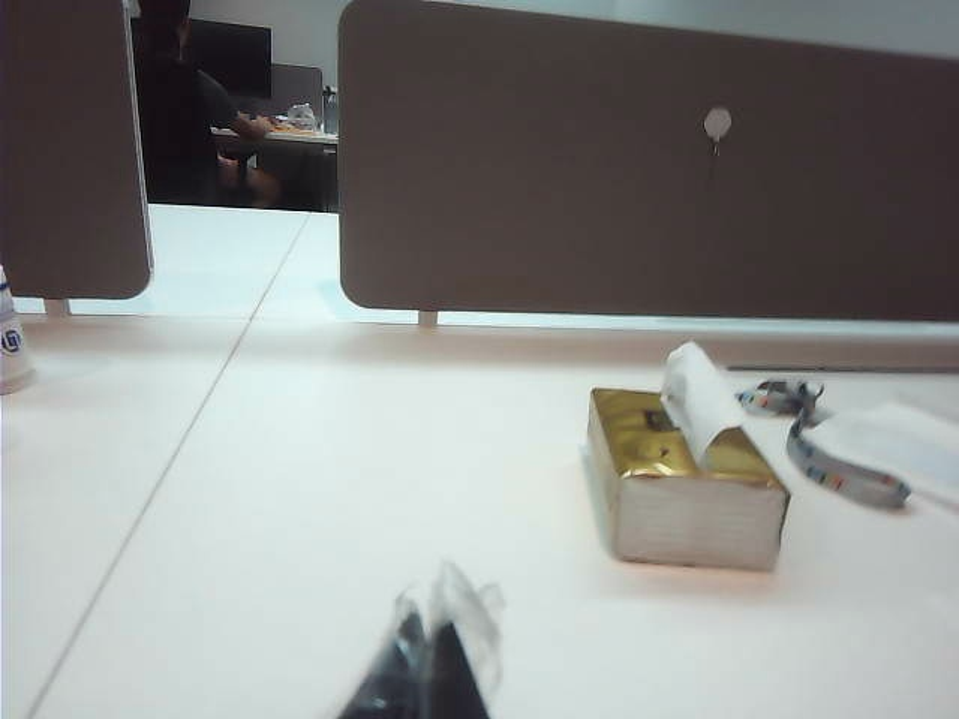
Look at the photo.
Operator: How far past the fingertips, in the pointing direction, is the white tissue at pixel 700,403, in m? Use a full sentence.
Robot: Projected onto the approach axis, the distance from the fingertips to the white tissue at pixel 700,403 comes to 0.293 m.
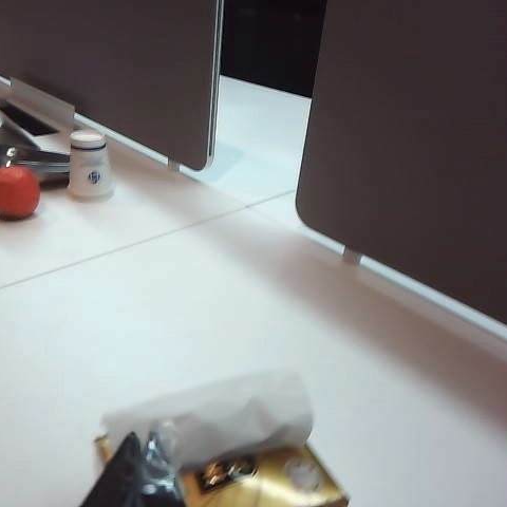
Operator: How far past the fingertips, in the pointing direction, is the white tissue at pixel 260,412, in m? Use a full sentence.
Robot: Projected onto the approach axis, the distance from the fingertips to the white tissue at pixel 260,412 comes to 0.137 m.
